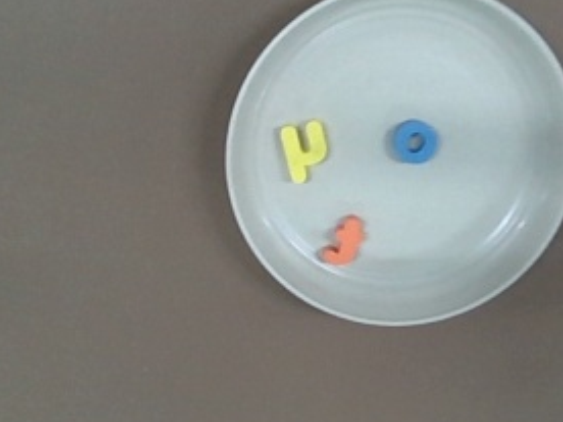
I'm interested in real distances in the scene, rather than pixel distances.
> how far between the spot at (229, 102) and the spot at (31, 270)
153 millimetres.
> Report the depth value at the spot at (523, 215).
453 millimetres.
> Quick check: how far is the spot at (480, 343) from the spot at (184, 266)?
190 millimetres.
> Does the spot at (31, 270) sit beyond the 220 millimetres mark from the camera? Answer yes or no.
Yes.
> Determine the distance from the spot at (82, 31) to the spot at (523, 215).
268 millimetres.
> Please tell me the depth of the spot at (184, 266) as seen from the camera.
478 millimetres.
